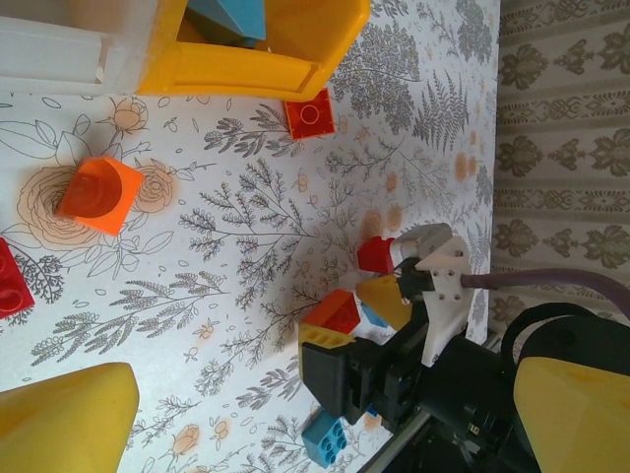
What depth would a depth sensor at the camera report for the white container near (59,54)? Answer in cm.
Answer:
14.3 centimeters.
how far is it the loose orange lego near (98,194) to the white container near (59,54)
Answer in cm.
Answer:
5.9 centimeters.
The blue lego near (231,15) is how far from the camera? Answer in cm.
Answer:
20.1 centimeters.
